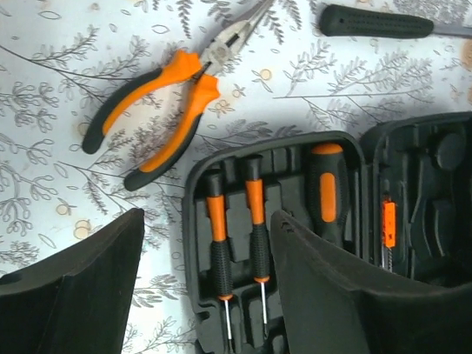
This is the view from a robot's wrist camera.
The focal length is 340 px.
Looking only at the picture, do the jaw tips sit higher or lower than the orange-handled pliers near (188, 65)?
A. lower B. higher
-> A
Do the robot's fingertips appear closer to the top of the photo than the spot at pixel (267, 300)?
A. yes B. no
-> A
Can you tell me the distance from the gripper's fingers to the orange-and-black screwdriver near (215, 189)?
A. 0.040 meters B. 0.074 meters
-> B
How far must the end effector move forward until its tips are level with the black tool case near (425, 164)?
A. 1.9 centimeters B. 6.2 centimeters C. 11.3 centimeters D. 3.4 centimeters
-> C
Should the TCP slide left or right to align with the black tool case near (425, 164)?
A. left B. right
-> B
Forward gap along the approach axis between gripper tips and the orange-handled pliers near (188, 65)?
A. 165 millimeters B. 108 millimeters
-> B
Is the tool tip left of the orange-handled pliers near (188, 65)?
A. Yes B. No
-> B
